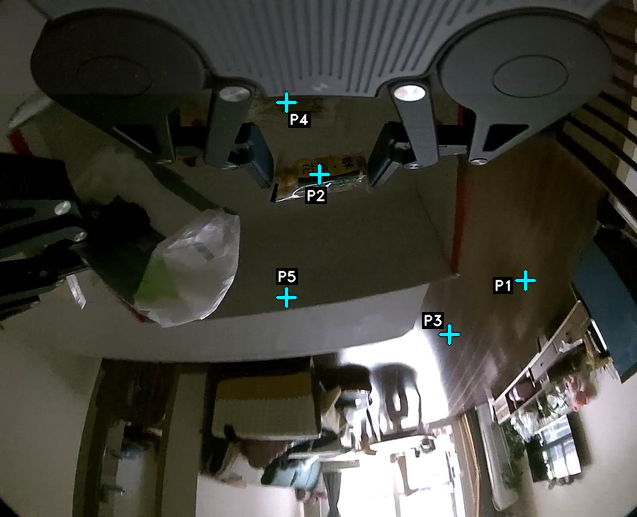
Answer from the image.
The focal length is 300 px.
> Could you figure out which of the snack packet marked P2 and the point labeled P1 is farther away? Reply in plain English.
For the snack packet marked P2 versus the point labeled P1, the deeper object is the point labeled P1.
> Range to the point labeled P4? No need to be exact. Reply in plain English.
The point labeled P4 appears at a camera distance of 20 cm.
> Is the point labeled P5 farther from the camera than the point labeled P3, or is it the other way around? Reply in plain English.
When the point labeled P5 and the point labeled P3 are compared by camera distance, the farther is the point labeled P3.
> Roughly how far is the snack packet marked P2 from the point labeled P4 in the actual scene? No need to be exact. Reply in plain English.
In the real scene, the snack packet marked P2 and the point labeled P4 are separated by 9 cm, point to point.
